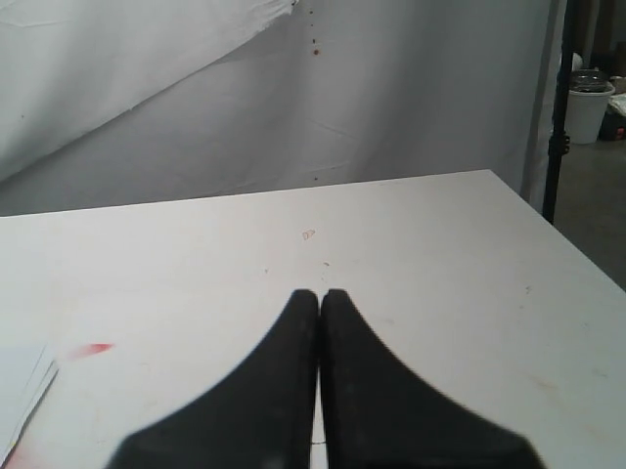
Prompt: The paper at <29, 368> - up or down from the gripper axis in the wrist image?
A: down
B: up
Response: A

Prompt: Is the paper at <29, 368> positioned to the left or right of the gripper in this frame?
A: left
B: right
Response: A

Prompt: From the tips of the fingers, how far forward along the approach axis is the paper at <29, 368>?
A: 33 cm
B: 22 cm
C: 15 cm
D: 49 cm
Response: B

